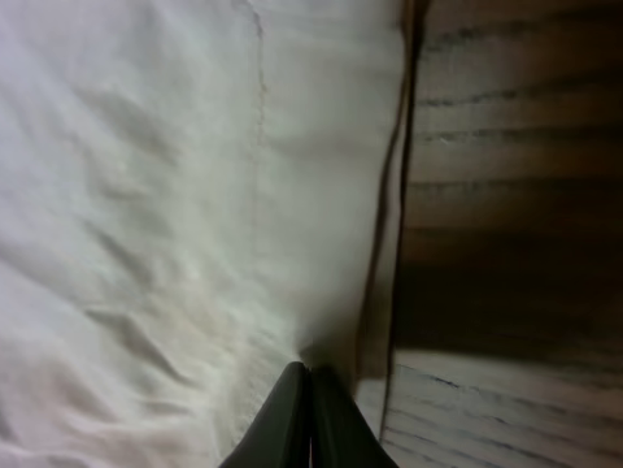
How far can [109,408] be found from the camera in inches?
5.83

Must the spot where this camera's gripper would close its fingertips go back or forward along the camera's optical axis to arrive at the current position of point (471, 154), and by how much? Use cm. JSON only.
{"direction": "back", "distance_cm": 1.8}

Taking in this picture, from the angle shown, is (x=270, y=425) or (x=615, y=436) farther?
(x=615, y=436)

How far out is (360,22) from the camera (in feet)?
0.251

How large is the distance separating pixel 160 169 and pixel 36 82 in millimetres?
46

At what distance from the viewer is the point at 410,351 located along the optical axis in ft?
0.324

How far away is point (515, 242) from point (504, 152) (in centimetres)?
1.7

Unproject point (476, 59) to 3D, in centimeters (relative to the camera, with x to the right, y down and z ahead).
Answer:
(2.8, -3.0, 7.2)

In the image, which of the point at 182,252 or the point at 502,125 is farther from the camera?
the point at 182,252

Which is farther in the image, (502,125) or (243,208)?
(243,208)

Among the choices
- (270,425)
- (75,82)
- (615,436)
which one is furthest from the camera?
(75,82)

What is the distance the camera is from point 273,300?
0.105m

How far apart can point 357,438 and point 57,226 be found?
115 millimetres

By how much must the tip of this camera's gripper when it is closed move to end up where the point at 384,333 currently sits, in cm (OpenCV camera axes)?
(1.8, -1.1, 0.3)

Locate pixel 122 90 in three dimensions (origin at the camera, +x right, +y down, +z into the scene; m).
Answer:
(-0.047, -0.036, 0.103)

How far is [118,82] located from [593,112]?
101mm

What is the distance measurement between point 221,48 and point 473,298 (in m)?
0.075

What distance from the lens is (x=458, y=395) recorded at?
0.323ft

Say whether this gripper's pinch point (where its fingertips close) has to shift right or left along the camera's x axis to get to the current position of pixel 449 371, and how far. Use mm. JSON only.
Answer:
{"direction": "right", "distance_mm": 33}

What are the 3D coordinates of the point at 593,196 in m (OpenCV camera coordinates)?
(0.049, -0.006, 0.072)

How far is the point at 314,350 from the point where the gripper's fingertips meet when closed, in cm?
1.1

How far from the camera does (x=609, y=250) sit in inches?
2.91

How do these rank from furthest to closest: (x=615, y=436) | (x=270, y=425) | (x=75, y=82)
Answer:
(x=75, y=82) → (x=615, y=436) → (x=270, y=425)

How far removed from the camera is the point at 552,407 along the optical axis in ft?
0.294

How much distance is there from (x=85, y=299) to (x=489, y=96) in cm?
12.9

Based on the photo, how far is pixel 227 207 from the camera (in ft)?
0.337

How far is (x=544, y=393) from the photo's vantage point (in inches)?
3.51
